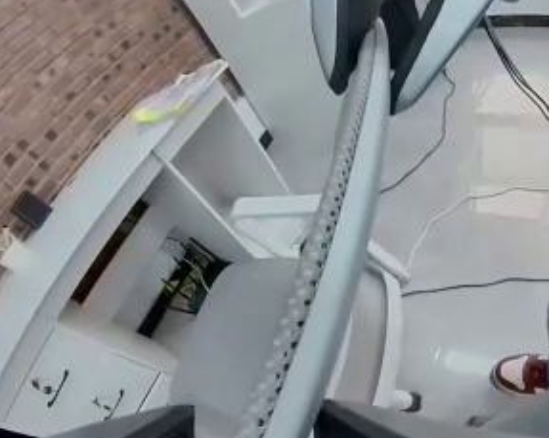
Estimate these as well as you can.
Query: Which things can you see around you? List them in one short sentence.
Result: I can see a white desk with drawers, a chair, a brick-patterned wall, cables on the floor and a shoe.
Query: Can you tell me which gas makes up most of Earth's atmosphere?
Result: Nitrogen
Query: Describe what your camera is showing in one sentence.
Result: A tilted view looks down past a pale curved bar with a dotted strip towards a white desk and a chair on a shiny, light floor.
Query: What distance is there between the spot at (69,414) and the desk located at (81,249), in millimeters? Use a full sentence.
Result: The distance separating the spot at (69,414) and the desk located at (81,249) is roughly 468 millimeters.
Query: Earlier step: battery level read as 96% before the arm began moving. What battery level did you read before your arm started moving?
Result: 96%
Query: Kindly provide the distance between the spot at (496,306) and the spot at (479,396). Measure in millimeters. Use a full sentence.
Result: A string stretched from the spot at (496,306) to the spot at (479,396) would measure 271 millimeters.
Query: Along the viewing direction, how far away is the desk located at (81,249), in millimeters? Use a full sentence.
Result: The camera is separated from the desk located at (81,249) by 580 millimeters.
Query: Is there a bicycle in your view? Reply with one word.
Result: No
